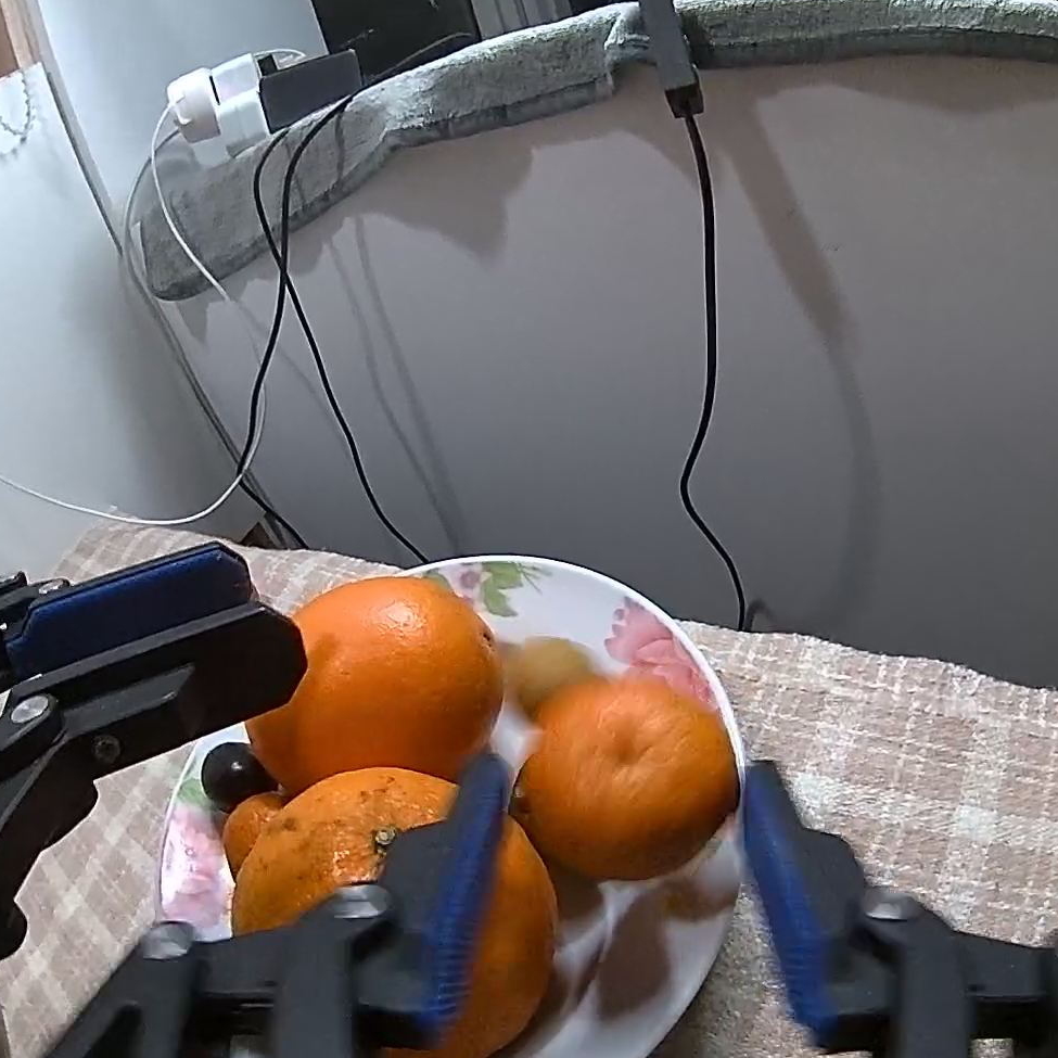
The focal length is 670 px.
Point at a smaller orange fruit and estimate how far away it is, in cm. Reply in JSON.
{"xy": [626, 785], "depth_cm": 10.6}
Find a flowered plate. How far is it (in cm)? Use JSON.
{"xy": [639, 946], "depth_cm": 13.4}
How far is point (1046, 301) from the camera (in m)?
0.21
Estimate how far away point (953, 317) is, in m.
0.24
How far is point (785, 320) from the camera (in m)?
0.28
